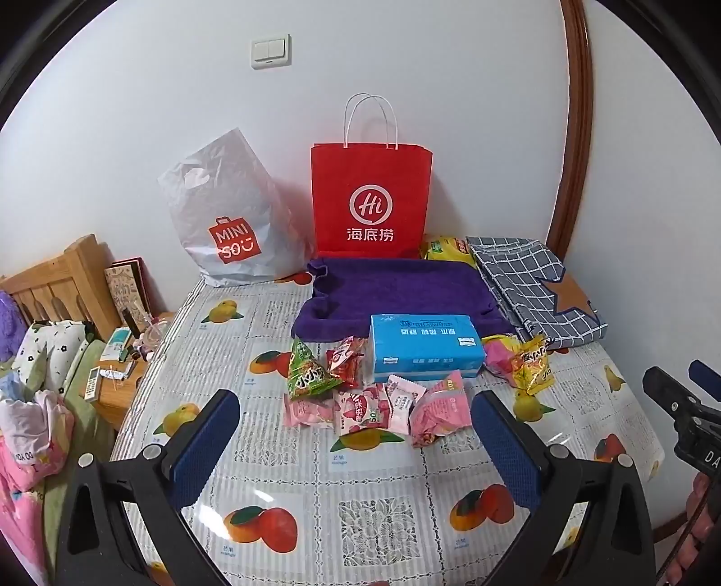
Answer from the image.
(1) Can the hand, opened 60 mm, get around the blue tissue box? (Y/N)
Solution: N.
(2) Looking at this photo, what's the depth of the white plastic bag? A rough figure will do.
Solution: About 456 mm.
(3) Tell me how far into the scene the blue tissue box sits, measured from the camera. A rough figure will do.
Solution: About 352 mm.
